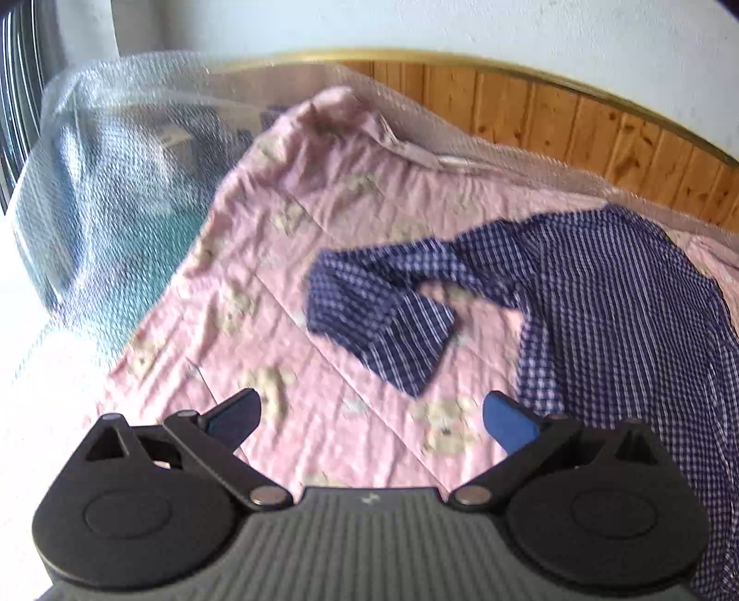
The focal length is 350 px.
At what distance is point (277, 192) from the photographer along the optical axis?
48.4 cm

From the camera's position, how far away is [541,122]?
46.2 centimetres

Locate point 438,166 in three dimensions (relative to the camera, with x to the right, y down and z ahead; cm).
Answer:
(11.4, -25.5, 53.8)

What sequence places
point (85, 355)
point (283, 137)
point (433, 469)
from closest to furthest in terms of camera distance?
point (433, 469), point (85, 355), point (283, 137)

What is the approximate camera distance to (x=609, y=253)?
42.4 cm

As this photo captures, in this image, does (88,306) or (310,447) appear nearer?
(310,447)

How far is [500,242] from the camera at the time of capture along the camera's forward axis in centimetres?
41.4

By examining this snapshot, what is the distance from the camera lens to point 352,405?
1.038 ft

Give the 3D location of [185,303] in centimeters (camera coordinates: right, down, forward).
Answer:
(-23.3, -1.7, 38.9)

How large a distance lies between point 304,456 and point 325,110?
0.481 m

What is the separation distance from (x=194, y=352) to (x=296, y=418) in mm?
144

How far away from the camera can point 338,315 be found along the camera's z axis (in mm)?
360

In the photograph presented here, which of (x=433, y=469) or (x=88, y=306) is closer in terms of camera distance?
(x=433, y=469)

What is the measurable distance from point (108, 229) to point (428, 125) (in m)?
0.558

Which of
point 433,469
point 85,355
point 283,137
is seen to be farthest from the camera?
point 283,137

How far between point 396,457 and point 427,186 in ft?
1.410

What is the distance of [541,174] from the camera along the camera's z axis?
0.509 m

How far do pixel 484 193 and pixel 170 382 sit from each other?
1.768 ft

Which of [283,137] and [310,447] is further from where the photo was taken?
[283,137]

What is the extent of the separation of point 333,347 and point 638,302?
1.351 feet

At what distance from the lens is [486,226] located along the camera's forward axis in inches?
16.69

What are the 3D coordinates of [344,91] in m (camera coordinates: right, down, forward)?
(-0.042, -0.360, 0.465)

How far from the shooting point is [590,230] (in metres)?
0.448
